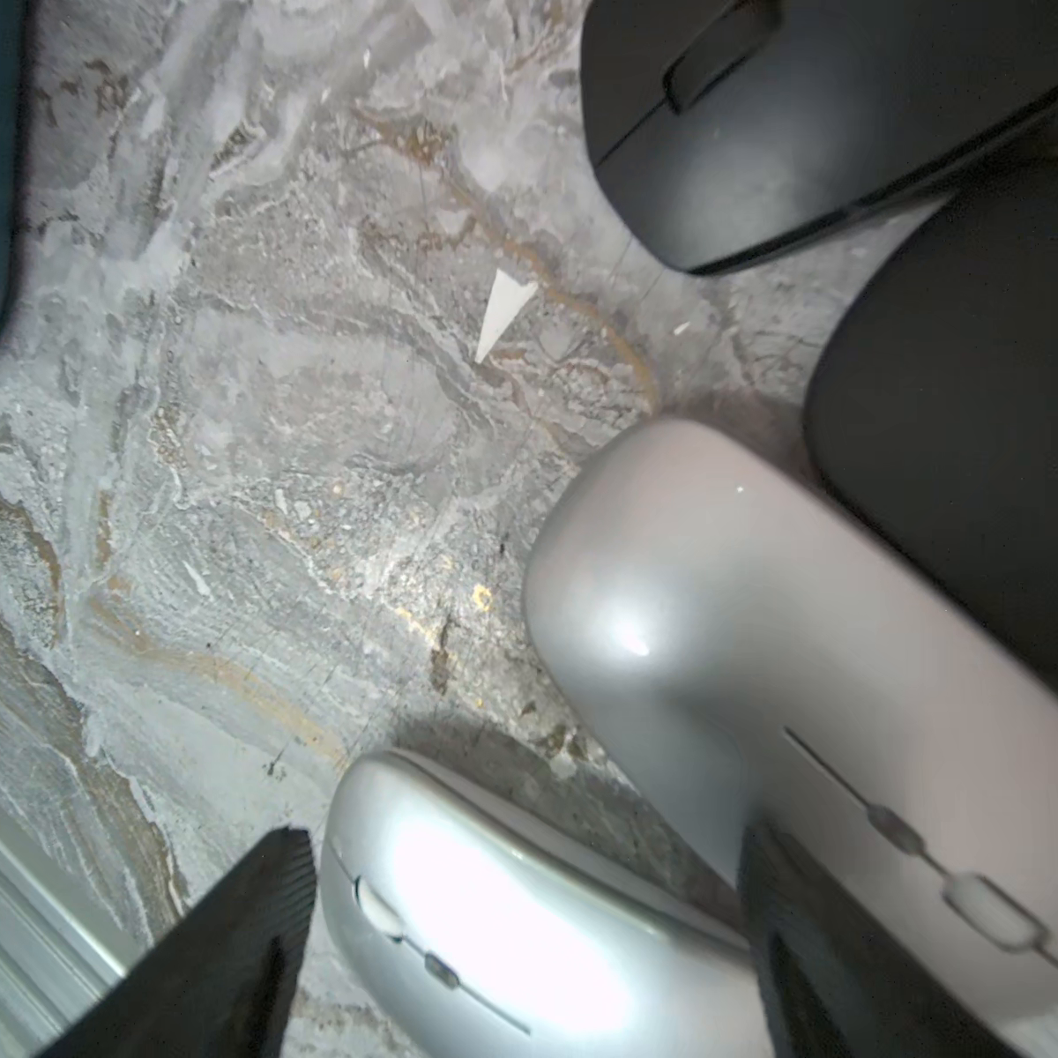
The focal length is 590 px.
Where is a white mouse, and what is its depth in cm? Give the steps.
Location: (773, 674)
Opposite edges: (725, 877), (959, 611)
Size in the image = √((959 − 725)² + (877 − 611)²) = 354 px
Actual size ≈ 5.5 cm
Depth = focal length × actual size / size in the image = 590 × 5.5 / 354 = 9.2 cm
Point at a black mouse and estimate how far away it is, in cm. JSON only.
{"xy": [773, 119], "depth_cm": 8.4}
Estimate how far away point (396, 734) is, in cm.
14.8
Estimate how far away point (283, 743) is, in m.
0.162
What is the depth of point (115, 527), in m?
0.176
